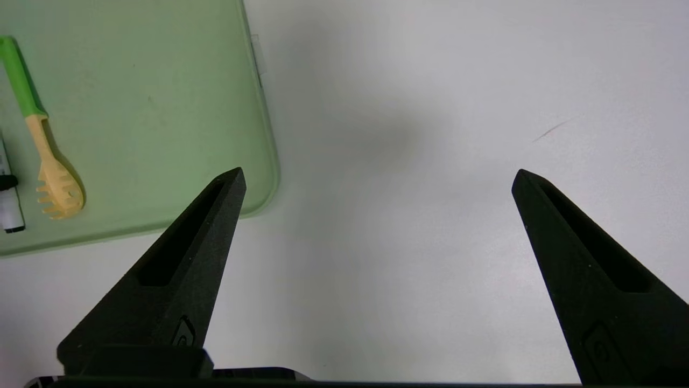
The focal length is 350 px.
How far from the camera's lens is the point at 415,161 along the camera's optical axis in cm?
26.0

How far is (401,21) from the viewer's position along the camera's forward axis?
0.249 m

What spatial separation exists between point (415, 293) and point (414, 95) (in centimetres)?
15.1

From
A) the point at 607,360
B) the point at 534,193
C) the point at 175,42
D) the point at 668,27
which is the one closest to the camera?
the point at 607,360

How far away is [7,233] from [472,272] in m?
0.462

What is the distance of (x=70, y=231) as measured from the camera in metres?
0.344

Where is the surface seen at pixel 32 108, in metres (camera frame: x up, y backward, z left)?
(0.080, -0.318, 0.290)

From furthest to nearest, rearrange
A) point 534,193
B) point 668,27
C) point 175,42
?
point 175,42
point 668,27
point 534,193

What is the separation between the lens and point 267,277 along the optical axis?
303mm

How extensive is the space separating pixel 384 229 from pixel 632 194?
6.60 inches

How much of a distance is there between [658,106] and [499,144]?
0.096 metres

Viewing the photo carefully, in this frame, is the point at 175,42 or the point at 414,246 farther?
the point at 175,42

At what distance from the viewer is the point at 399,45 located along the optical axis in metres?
0.252

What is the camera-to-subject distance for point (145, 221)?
1.057 ft

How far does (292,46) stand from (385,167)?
0.118 meters

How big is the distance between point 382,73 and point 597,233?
7.99 inches

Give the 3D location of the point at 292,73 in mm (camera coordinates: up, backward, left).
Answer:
(96, -273, 44)

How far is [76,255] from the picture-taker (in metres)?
0.349

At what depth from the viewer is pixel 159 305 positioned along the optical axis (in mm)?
66

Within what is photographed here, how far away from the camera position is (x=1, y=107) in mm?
340

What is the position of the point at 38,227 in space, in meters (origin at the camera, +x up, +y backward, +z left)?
(-0.032, -0.353, 0.315)

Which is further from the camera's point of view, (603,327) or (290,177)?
(290,177)

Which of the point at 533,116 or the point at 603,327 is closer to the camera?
the point at 603,327
